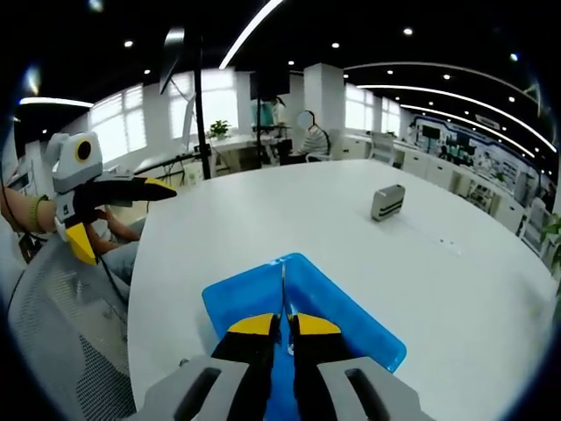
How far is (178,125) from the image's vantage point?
3060mm

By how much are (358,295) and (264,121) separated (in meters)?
1.850

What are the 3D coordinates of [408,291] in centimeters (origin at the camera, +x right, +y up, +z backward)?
(18.3, -9.7, -21.1)

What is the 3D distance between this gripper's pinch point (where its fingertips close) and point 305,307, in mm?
88

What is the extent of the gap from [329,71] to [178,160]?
12.237ft

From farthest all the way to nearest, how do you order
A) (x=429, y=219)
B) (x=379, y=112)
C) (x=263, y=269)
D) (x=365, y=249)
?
(x=379, y=112), (x=429, y=219), (x=365, y=249), (x=263, y=269)

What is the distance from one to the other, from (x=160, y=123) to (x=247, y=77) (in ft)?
7.134

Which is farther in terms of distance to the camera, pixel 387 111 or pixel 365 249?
pixel 387 111

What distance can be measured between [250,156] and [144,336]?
2.628 meters

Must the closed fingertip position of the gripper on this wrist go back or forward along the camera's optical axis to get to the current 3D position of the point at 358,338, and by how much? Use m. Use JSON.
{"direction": "forward", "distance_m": 0.019}

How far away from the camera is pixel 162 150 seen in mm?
3136

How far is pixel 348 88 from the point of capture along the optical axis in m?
3.897

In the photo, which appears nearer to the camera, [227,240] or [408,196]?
[227,240]

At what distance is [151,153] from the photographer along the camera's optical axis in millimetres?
3027

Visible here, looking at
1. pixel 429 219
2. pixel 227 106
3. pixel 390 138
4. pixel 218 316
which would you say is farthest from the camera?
pixel 227 106

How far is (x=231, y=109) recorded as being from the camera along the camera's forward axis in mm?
3442

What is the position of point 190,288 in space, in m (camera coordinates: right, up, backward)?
(-0.130, -0.090, -0.229)

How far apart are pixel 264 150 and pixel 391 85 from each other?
4216 mm

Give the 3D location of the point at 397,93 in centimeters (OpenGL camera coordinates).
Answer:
(350.6, 401.0, -377.7)

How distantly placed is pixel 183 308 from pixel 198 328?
0.039 meters

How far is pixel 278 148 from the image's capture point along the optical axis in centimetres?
224.6

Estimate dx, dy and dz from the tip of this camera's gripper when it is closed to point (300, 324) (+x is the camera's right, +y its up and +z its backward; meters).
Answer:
(0.005, 0.010, 0.040)

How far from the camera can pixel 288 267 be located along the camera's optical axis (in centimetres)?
21.3

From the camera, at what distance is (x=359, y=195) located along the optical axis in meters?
0.509

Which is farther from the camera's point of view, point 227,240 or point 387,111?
point 387,111

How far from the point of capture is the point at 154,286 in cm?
22.4

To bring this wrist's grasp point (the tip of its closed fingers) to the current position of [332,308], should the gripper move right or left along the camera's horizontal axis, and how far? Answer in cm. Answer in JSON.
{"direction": "right", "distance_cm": 4.8}
